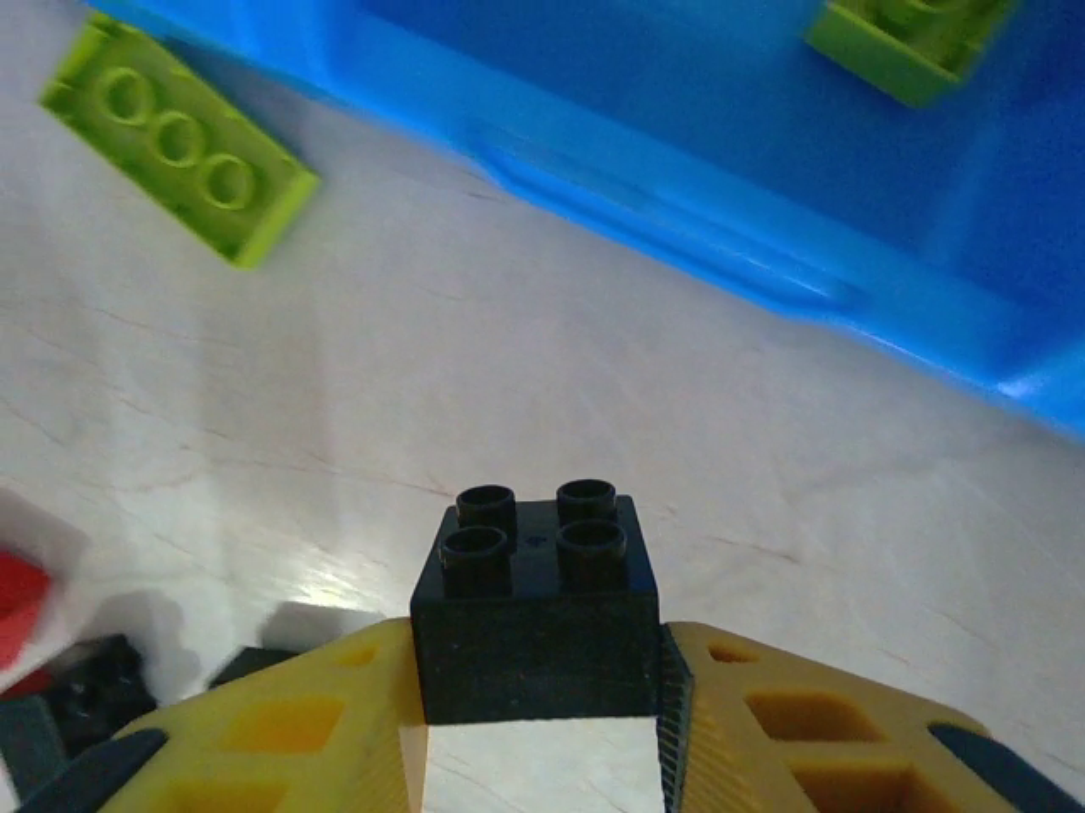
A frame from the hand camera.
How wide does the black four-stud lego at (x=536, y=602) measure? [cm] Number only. 3.1
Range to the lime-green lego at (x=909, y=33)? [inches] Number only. 5.4
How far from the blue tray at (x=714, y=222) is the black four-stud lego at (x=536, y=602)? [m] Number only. 0.071
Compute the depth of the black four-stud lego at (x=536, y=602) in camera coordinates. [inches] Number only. 3.3
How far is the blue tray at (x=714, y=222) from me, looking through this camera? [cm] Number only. 11.5
